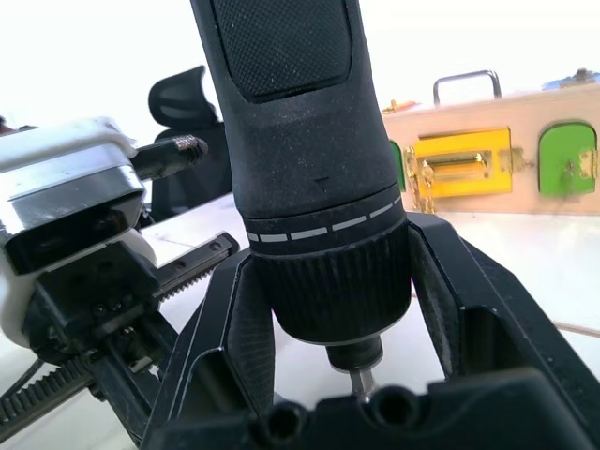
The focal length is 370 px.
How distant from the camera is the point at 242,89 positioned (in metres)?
0.07

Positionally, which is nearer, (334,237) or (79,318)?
(334,237)

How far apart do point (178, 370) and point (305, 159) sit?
4.4cm

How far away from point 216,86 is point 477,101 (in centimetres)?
32.6

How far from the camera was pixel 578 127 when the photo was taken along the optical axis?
30.4 centimetres

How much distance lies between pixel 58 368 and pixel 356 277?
107 millimetres

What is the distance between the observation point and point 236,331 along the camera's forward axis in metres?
0.07

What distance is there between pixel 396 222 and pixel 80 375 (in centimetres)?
11.0

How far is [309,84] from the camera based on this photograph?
0.07 metres

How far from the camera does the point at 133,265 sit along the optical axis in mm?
130

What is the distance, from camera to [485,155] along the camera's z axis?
1.120ft

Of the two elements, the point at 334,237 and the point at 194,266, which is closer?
the point at 334,237

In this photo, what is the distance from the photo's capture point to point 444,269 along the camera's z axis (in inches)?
2.60

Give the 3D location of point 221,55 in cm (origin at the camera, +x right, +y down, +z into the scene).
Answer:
(-1.5, -3.2, 6.9)

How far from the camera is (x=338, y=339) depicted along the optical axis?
3.29 inches

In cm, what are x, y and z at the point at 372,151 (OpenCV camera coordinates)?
(1.4, -1.5, 7.5)

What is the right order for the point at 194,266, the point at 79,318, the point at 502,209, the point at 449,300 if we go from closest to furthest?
the point at 449,300, the point at 79,318, the point at 194,266, the point at 502,209

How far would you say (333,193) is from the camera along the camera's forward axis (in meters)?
0.07

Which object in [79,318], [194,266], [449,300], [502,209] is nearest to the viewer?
[449,300]

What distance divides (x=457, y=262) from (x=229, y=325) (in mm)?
43

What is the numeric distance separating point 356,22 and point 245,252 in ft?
0.18

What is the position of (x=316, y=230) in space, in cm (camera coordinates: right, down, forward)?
(0.3, 0.1, 7.4)

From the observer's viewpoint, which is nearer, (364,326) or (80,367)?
(364,326)
